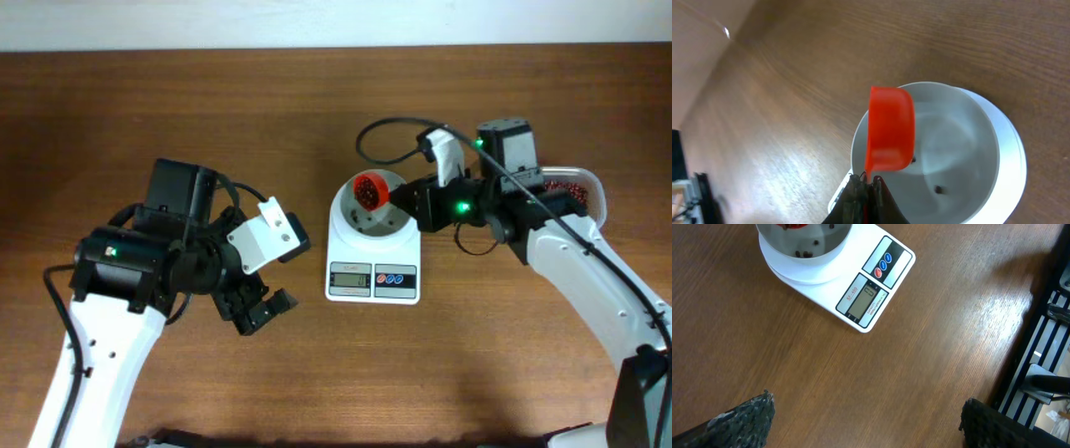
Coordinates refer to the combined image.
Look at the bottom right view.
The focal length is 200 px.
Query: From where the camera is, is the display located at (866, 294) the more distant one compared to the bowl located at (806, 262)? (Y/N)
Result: Y.
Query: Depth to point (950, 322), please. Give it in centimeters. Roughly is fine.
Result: Approximately 33 centimeters.
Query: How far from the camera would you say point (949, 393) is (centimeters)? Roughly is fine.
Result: Approximately 32 centimeters.
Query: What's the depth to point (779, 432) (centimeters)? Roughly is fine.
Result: Approximately 30 centimeters.
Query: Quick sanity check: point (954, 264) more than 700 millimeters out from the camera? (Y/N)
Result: N.
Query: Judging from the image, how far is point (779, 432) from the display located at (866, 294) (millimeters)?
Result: Approximately 245 millimeters.
